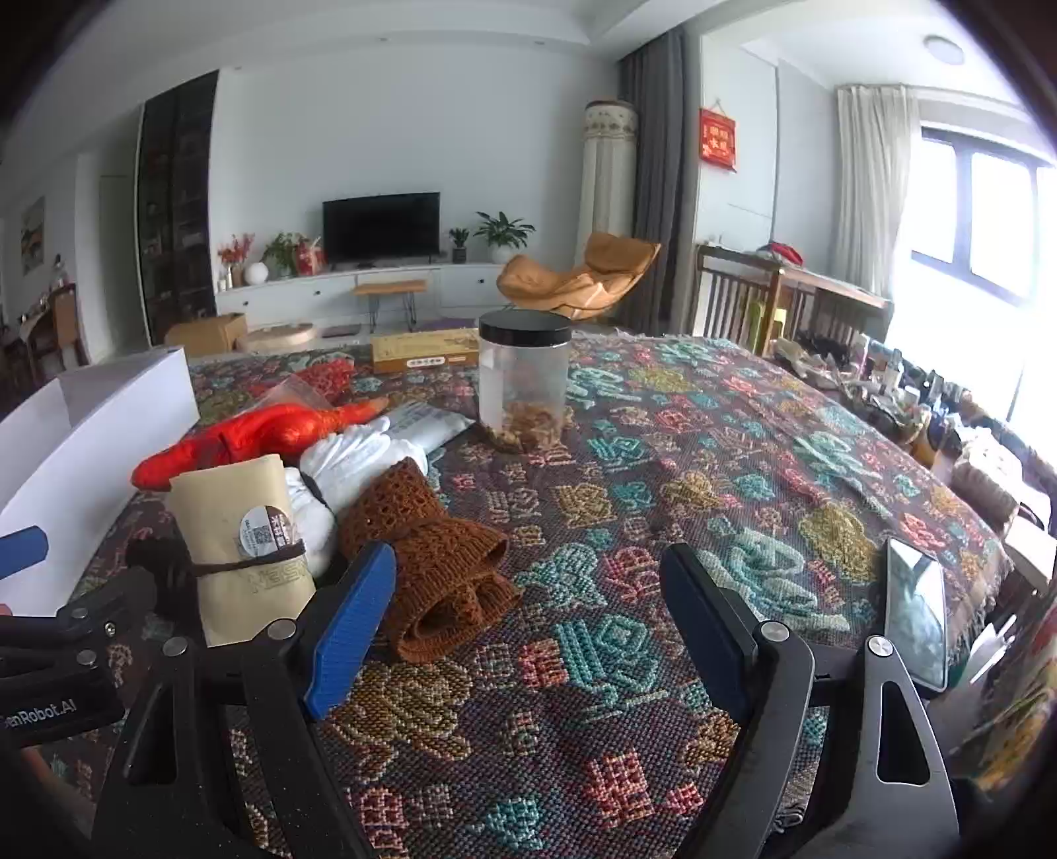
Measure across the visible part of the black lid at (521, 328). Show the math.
True size: about 8.0 cm
Edges: (479, 328), (571, 328)
Apparent size = 571 - 479 = 92 px
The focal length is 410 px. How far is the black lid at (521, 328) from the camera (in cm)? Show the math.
Distance from the camera = focal length * true size / apparent size = 410 * 8.0 / 92 = 35.7 cm
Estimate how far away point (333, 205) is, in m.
2.391
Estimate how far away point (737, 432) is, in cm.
44.0
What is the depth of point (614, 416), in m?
0.458
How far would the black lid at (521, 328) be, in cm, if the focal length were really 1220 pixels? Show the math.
Distance from the camera = focal length * true size / apparent size = 1220 * 8.0 / 92 = 106.1 cm
